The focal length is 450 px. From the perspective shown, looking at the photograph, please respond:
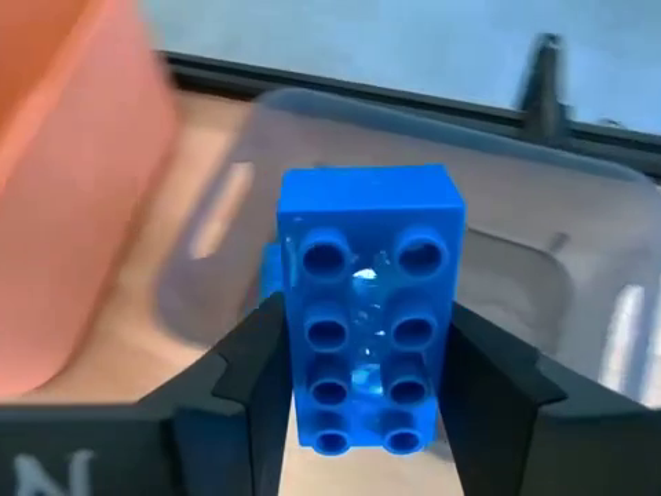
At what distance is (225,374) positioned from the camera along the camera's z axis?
0.068 meters

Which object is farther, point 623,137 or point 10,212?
point 623,137

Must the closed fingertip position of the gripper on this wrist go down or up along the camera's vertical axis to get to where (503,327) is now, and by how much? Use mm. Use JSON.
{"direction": "down", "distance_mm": 25}

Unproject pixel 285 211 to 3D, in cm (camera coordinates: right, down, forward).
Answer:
(-0.8, -0.6, 7.8)

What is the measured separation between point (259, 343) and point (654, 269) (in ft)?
0.867

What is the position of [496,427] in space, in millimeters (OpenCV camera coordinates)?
(27, 30, 75)

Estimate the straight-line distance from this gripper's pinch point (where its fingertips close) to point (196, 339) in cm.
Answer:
19.2

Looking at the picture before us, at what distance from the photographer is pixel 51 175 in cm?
21.2

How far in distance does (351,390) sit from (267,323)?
0.076ft

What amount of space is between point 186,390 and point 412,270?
42 mm

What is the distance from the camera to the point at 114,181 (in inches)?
10.42

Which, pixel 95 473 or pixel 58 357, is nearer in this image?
pixel 95 473

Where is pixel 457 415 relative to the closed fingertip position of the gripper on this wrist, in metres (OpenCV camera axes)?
(0.019, 0.015, -0.022)

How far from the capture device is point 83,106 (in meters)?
0.222

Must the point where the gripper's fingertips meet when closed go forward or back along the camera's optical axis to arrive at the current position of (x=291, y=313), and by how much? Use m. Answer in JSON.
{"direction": "back", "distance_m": 0.024}

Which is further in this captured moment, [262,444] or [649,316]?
[649,316]

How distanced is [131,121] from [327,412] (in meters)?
0.236

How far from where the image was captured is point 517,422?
0.224ft

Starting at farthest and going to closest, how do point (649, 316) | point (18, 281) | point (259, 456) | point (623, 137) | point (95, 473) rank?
point (623, 137) > point (649, 316) > point (18, 281) > point (259, 456) > point (95, 473)

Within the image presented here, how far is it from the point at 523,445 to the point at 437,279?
3.0 centimetres

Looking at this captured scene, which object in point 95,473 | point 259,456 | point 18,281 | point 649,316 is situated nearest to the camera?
point 95,473

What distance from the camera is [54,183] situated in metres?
0.215

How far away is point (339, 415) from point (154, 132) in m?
0.258

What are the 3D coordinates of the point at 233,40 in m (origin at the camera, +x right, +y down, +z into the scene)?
(-0.083, -0.177, 0.376)

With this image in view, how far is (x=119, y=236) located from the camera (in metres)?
0.286

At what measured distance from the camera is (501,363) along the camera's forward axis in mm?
75

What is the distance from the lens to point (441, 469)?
212 mm
